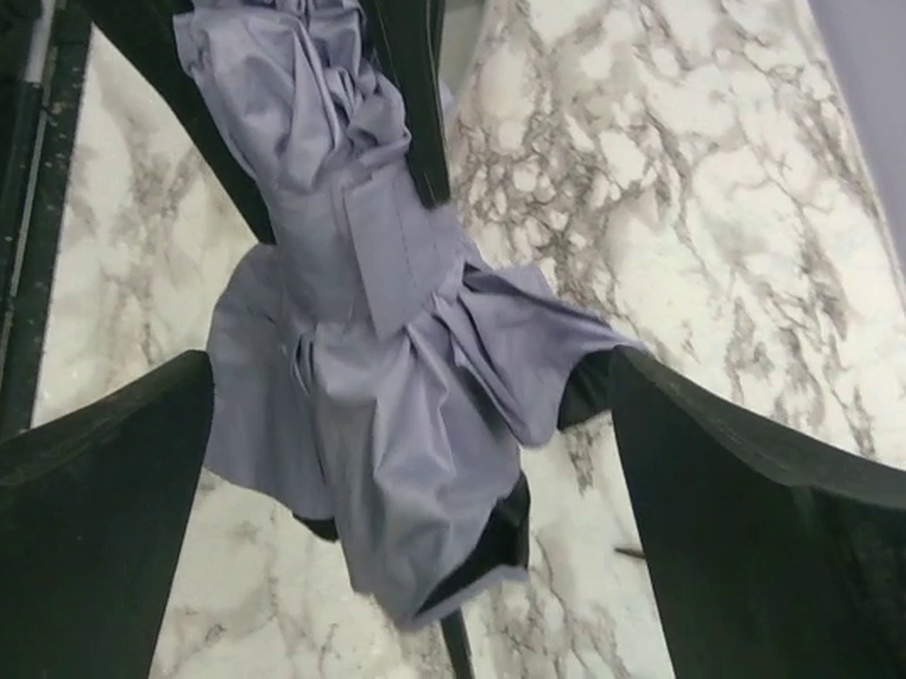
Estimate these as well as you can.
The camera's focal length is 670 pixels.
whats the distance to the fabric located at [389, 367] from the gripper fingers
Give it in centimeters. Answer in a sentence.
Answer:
The separation between the fingertips and the fabric located at [389, 367] measures 1.8 cm.
